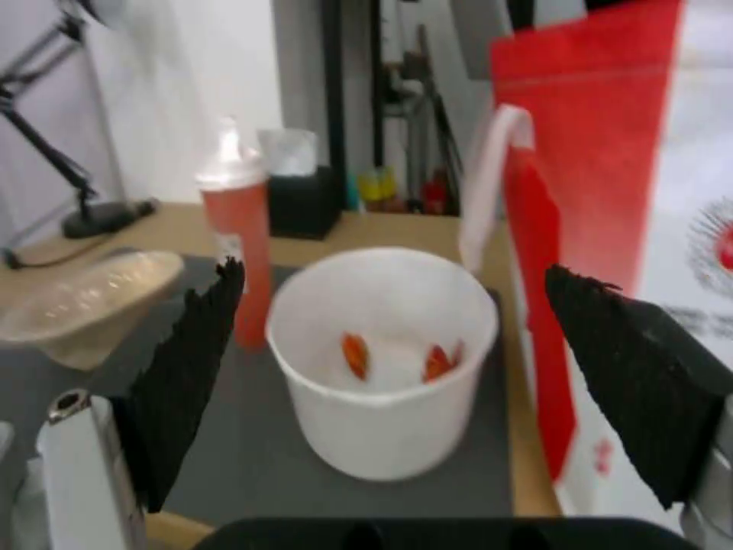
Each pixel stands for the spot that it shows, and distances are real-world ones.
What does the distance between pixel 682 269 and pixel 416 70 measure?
95.26 inches

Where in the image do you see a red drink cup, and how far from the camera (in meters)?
[235,237], 0.446 meters

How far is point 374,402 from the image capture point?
28.7 cm

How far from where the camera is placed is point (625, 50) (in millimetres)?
209

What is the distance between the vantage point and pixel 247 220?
44.4 cm

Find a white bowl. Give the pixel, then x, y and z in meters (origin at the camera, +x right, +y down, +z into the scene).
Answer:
(382,358), at (0.017, 0.081, 0.476)

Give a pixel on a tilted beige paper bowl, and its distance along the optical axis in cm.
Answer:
[84, 297], 52.5 cm

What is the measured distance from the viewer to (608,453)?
0.252 meters

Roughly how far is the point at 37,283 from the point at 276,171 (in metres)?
0.473

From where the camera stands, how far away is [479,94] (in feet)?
8.909

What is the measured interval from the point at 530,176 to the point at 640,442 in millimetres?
220

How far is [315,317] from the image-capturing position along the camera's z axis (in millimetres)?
456

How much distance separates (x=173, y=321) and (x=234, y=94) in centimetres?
92.3

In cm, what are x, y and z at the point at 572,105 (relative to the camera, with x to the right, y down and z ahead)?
(13.3, -8.3, 24.0)

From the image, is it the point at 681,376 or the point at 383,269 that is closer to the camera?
the point at 681,376

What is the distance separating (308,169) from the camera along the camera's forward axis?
80.0 centimetres

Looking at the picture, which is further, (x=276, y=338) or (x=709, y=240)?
(x=276, y=338)

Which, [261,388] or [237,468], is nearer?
[237,468]

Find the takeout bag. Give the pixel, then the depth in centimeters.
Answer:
(611,153), 22.3 centimeters

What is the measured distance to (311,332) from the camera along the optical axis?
17.69 inches

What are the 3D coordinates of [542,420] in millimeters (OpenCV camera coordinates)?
(151, 95, 321)
